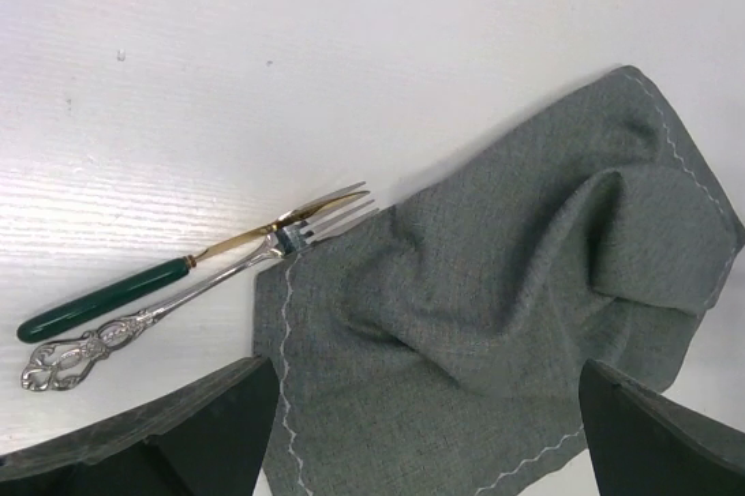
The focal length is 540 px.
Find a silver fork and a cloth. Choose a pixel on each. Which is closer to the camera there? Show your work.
Silver fork: pixel (62, 363), depth: about 26.8 cm
Cloth: pixel (431, 339), depth: about 32.2 cm
Compare the depths: 26.8 < 32.2
Closer: silver fork
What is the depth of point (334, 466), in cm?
34.5
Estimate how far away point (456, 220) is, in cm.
34.1
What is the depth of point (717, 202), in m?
0.524
